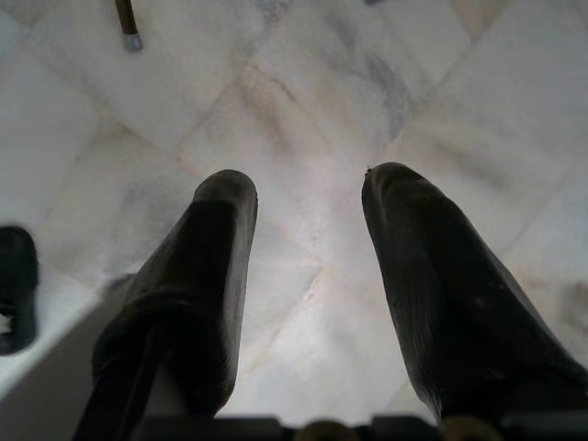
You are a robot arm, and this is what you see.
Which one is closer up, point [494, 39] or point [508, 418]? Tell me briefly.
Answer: That's point [508, 418].
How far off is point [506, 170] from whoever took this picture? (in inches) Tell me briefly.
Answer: Close to 29 inches.
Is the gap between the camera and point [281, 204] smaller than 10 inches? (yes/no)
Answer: no
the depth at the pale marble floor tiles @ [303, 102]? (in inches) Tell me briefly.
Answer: Looks like 26 inches.
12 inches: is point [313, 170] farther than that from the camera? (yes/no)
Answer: yes
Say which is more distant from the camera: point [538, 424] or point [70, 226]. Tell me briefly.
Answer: Point [70, 226] lies farther out.
